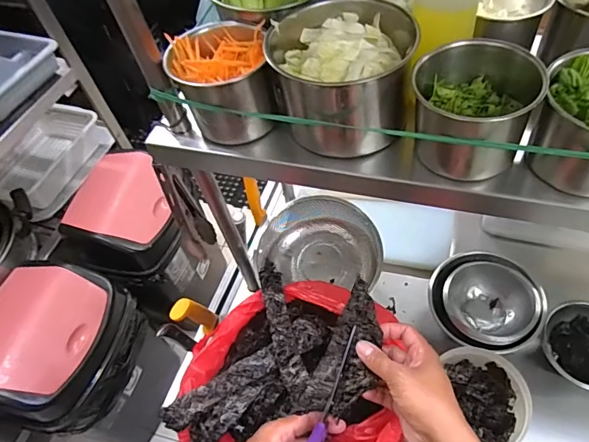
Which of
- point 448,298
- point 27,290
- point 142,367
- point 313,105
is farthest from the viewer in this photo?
point 142,367

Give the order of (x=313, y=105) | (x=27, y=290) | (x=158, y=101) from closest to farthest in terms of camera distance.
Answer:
(x=313, y=105) → (x=158, y=101) → (x=27, y=290)

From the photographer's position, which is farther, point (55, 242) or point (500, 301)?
point (55, 242)

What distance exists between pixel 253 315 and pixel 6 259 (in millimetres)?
959

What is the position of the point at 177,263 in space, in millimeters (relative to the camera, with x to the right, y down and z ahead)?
(-391, 147, 1514)

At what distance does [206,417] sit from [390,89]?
0.430m

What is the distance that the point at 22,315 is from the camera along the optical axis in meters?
1.198

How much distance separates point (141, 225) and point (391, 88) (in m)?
1.181

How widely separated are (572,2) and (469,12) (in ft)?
0.420

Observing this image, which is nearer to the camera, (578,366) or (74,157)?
(578,366)

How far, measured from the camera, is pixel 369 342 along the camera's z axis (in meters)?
0.479

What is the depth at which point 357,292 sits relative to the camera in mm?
504

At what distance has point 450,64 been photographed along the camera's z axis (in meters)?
0.443

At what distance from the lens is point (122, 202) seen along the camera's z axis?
142.5 cm

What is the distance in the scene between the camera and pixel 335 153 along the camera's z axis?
51.3 centimetres

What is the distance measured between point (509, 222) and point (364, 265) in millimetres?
320

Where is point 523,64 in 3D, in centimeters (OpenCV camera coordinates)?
(21.1, -14.4, 38.8)

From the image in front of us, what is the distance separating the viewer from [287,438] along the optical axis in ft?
1.496

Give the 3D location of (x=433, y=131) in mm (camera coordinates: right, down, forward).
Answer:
(142, -90, 434)

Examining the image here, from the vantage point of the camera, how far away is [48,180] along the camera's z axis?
4.808ft

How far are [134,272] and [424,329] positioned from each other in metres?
0.952

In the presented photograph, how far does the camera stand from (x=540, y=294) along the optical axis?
68.9cm

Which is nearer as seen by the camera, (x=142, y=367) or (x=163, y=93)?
(x=163, y=93)
